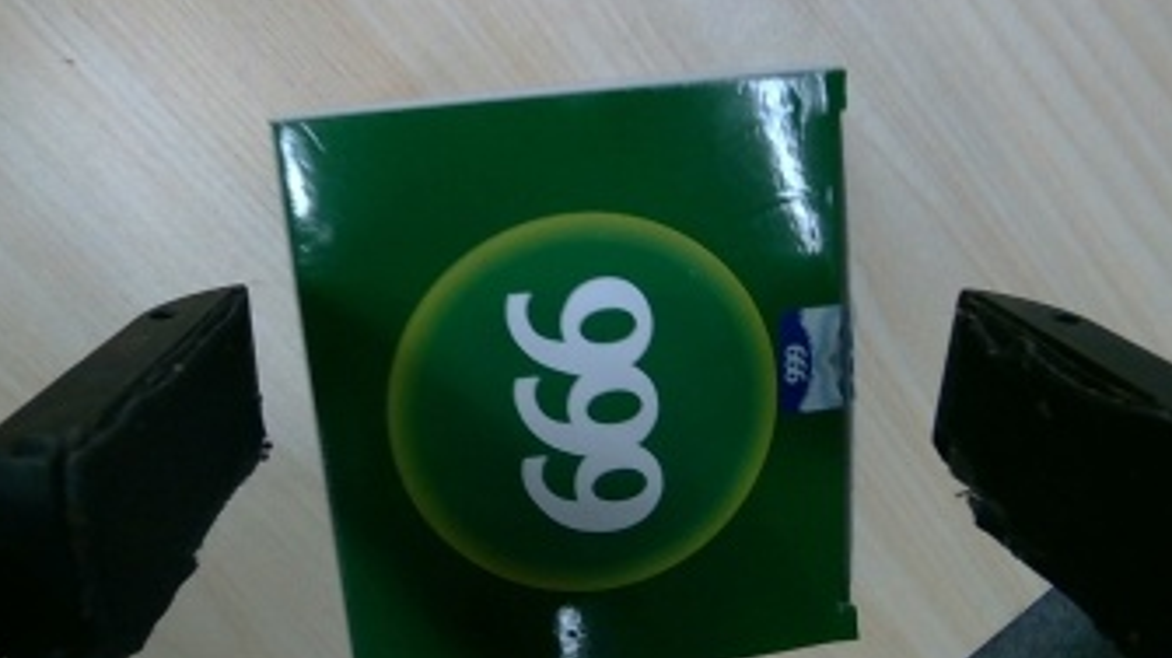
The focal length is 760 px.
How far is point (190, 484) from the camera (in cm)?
7.8
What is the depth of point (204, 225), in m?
0.17
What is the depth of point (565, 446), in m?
0.10
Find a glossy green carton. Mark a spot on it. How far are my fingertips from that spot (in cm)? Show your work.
Where the fingertips would meet: pixel (587, 313), depth ≈ 11.2 cm
Glossy green carton: pixel (572, 250), depth ≈ 10.0 cm
Ahead = object depth - fingertip depth = 10.0 - 11.2 = -1.2 cm
Right of the fingertips ≈ -0.3 cm
Down from the fingertips ≈ -0.9 cm
Total distance = sqrt(ahead^2 + right^2 + down^2) = sqrt((-1.2)^2 + (-0.3)^2 + (-0.9)^2) = 1.5 cm
